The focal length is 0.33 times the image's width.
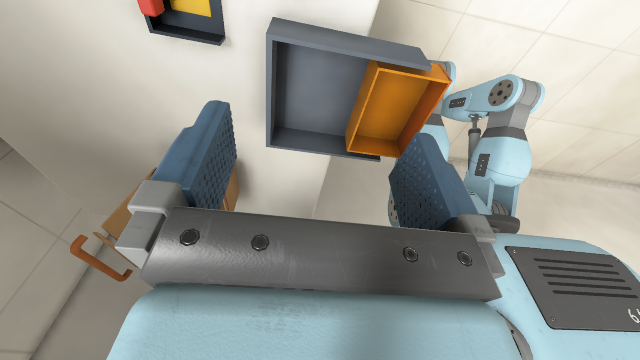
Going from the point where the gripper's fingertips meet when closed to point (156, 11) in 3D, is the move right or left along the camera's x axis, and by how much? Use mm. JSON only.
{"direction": "left", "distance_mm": 178}

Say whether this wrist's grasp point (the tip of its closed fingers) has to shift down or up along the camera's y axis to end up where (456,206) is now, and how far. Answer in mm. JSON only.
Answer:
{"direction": "down", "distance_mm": 30}

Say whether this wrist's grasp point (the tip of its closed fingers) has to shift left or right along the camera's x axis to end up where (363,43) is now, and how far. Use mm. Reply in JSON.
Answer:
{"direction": "right", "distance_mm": 52}

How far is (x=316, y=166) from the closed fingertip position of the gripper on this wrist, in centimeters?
36.2

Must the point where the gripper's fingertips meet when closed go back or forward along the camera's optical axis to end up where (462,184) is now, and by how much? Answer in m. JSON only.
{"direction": "back", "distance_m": 0.029}

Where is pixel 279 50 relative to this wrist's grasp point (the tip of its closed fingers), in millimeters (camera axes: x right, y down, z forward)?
(-55, -153, 177)

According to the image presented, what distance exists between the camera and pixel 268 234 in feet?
0.208

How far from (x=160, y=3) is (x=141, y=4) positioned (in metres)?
0.020

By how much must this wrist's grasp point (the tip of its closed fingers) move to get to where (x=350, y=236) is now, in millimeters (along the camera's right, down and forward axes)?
(8, 36, -62)

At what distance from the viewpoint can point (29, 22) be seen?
11.35 inches

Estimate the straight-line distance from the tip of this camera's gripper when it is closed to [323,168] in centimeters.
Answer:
36.6

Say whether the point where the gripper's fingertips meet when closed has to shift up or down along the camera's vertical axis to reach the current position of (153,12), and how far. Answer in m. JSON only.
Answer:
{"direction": "up", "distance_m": 0.161}

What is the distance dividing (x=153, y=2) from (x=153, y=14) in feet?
0.037

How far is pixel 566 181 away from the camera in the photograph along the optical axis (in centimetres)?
185.7

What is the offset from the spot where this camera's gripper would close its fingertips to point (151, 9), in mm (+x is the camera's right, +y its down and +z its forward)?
(-181, -162, 116)

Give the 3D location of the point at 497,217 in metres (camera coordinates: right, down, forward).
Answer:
(0.560, 0.118, 0.727)

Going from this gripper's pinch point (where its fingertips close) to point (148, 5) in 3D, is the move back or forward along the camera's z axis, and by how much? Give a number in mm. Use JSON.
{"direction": "forward", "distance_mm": 113}

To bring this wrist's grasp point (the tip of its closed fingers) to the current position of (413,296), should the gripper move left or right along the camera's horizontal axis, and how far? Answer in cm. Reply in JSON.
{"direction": "right", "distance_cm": 2.5}

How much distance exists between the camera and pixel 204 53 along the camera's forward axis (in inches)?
12.44
